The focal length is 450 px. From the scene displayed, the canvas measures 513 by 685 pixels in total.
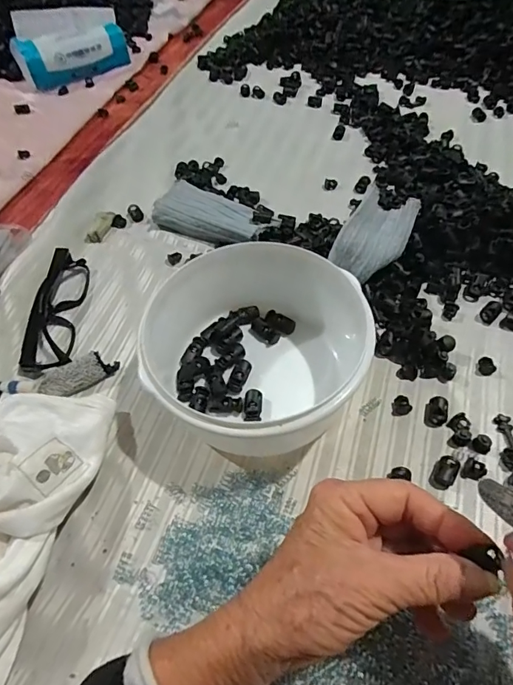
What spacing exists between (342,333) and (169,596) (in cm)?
22.0

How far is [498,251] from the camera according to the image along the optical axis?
0.413 metres

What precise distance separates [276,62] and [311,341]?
0.542m

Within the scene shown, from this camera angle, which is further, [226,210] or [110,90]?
[110,90]

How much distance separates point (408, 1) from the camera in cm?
71.0

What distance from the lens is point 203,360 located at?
1.232ft

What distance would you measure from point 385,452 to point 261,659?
0.172 meters

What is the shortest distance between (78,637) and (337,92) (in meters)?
0.686

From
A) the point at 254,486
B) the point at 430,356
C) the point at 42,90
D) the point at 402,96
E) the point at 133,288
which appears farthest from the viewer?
the point at 42,90

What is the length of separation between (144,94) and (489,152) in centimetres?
50.1

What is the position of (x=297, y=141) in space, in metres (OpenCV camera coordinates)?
(0.053, -0.260, 0.586)

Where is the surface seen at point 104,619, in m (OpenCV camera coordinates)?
(-0.094, 0.172, 0.279)

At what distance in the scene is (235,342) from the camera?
0.389 m

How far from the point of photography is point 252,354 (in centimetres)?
38.4

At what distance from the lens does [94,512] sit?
321 mm

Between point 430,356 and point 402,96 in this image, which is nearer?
point 430,356

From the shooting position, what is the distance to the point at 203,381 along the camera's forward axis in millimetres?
375

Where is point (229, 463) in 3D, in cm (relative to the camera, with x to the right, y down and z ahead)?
(-2.0, 9.0, 33.3)

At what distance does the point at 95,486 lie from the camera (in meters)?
0.331

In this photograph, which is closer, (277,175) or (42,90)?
(277,175)

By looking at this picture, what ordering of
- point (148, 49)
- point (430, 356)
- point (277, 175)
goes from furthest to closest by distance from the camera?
point (148, 49)
point (277, 175)
point (430, 356)

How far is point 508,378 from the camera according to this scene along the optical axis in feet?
1.186

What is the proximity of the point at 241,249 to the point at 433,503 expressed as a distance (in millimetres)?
237
